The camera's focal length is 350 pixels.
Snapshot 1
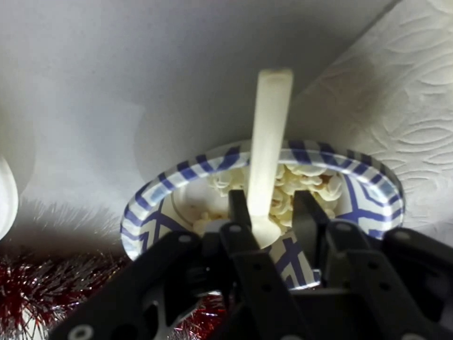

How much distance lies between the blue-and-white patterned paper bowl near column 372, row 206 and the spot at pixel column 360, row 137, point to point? 3.6 cm.
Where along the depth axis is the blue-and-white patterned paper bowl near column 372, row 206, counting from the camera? 17.8 cm.
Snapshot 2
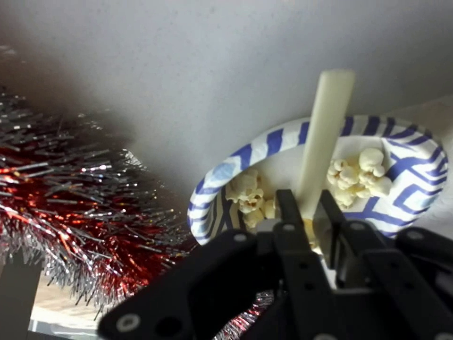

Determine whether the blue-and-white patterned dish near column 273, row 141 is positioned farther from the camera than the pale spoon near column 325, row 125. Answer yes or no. Yes.
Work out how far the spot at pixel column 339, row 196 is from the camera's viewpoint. 21.5 cm.
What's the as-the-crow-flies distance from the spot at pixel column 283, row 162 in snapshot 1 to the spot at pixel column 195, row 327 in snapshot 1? 20.0 cm.
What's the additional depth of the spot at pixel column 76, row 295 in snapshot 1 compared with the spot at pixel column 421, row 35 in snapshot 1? 10.1 cm.
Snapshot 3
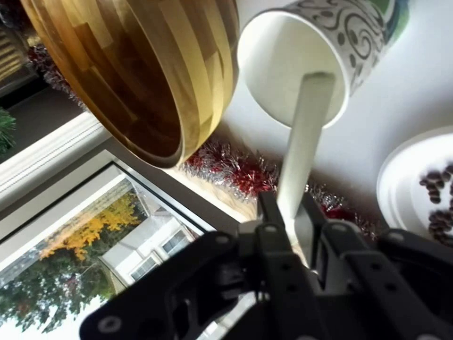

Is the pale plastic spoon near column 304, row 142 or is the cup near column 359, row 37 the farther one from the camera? The cup.
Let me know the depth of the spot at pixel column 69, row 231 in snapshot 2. 18.4 cm.
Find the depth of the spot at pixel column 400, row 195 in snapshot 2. 19.5 cm.
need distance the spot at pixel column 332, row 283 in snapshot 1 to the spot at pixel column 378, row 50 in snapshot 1 9.3 cm.
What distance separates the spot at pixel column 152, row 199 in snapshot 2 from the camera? 22.6 cm.
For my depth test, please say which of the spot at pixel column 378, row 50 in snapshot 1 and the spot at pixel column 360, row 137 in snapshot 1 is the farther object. The spot at pixel column 360, row 137 in snapshot 1.
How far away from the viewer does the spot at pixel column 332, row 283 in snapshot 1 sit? 12.2 cm.
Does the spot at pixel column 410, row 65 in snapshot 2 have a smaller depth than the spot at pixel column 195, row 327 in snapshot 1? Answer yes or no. Yes.
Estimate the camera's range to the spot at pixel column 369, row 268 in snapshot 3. 9.6 cm.
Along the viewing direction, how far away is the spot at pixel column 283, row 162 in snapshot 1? 13.9 cm.
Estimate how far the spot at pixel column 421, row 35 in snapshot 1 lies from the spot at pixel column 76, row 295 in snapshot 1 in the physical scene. 25.3 cm.
